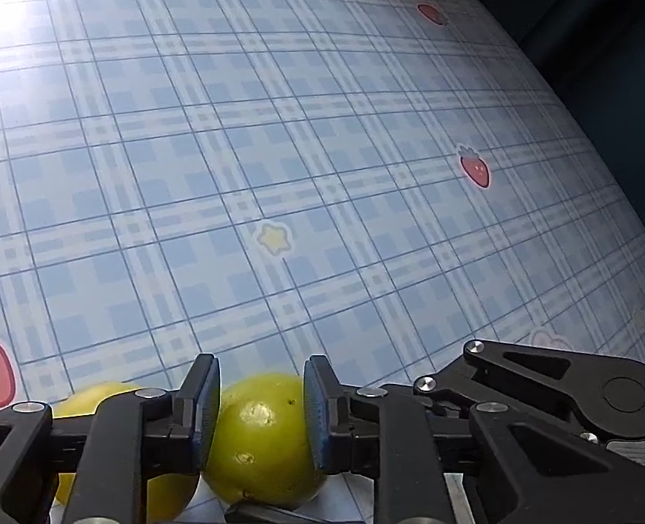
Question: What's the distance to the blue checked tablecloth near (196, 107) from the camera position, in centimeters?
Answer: Around 23.9 centimeters

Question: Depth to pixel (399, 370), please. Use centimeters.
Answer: Around 22.4 centimeters

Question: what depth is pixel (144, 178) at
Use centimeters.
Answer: Around 21.0 centimeters

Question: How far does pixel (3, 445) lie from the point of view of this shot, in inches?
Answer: Around 2.9 inches

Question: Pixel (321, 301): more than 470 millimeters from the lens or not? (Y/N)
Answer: N

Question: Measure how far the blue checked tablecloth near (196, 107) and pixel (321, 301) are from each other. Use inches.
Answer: Around 4.1 inches

